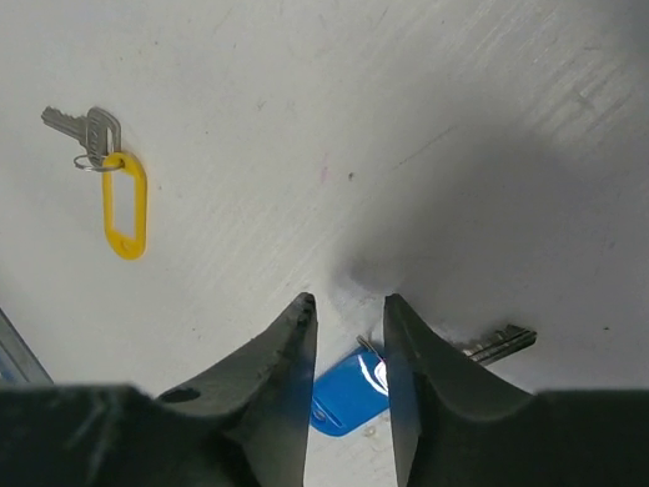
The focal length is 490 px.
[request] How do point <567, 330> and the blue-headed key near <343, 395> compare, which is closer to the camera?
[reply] Of point <567, 330> and the blue-headed key near <343, 395>, the one in front from the camera's view is point <567, 330>.
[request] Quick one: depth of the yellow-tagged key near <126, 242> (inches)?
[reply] The yellow-tagged key near <126, 242> is at a depth of 8.6 inches.
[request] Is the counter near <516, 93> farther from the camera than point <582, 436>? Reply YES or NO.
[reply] YES.
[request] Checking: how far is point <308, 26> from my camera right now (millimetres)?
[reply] Point <308, 26> has a depth from the camera of 139 millimetres.
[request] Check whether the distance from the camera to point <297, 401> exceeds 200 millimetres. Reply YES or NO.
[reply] NO.
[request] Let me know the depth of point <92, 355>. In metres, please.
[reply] Seen from the camera, point <92, 355> lies at a depth of 0.270 metres.
